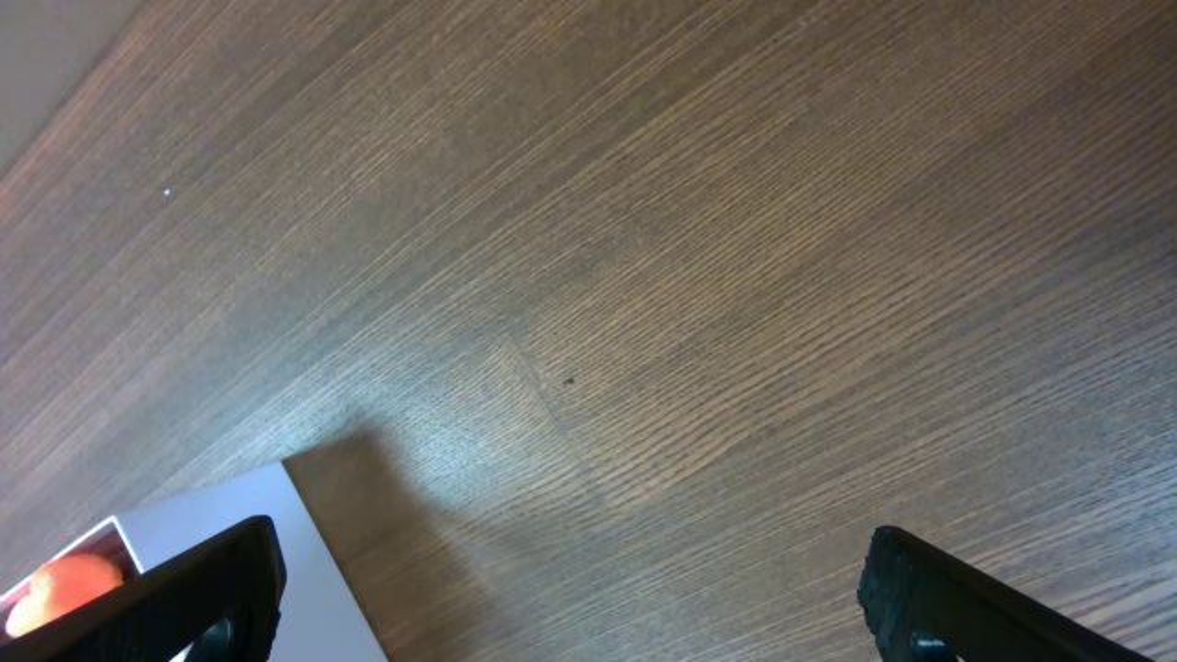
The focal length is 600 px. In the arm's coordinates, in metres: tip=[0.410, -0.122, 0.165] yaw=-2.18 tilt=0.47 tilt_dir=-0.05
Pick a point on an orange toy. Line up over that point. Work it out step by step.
Orange toy: at (76, 578)
Where the gripper would land: (687, 395)
Offset right in the picture ≈ -0.263 m
Offset up in the picture ≈ -0.085 m
Picture right, in the arm's axes = (cos(yaw), sin(yaw)) = (cos(-2.18), sin(-2.18)) = (-0.572, -0.820)
Picture up, in the arm's axes = (-sin(yaw), cos(yaw)) = (0.820, -0.572)
Move = offset right × picture right + offset up × picture up = -0.263 × (-0.572, -0.820) + (-0.085) × (0.820, -0.572) = (0.081, 0.264) m
New position = tip + move = (0.410, -0.122) + (0.081, 0.264) = (0.491, 0.142) m
Length of the move = √(0.081² + 0.264²) = 0.276 m
Lined up already (within 0.02 m)? 0.276 ≥ 0.02, so no
